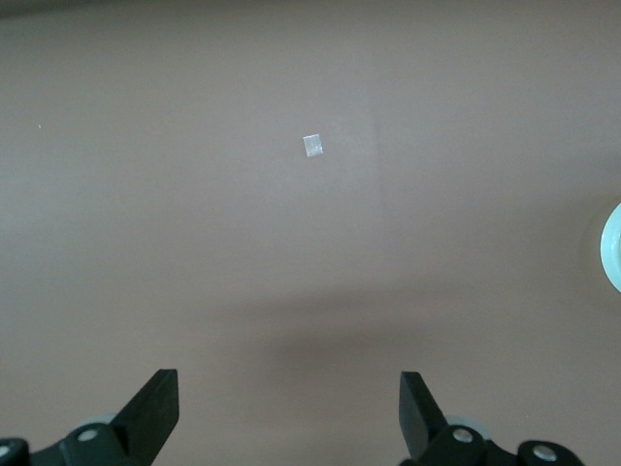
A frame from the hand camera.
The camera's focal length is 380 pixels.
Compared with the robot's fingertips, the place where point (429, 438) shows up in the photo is lower.
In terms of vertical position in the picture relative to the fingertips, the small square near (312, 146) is further up.
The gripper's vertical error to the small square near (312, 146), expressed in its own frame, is 16.3 centimetres up.
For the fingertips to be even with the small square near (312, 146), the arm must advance 41.3 centimetres.
